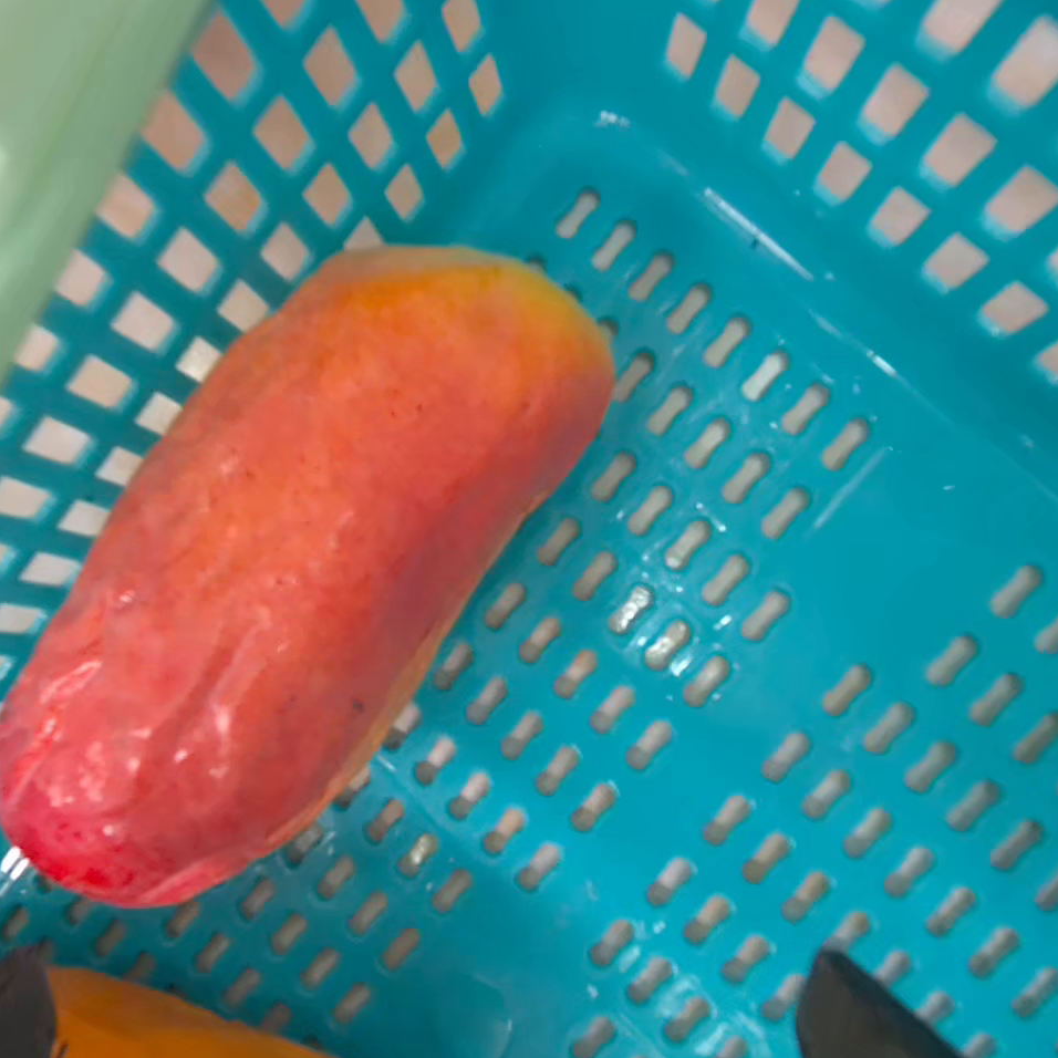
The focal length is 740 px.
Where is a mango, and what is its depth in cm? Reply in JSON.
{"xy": [389, 423], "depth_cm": 10.4}
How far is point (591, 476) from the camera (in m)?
0.14
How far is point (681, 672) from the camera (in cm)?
13.3
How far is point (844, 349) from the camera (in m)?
0.13
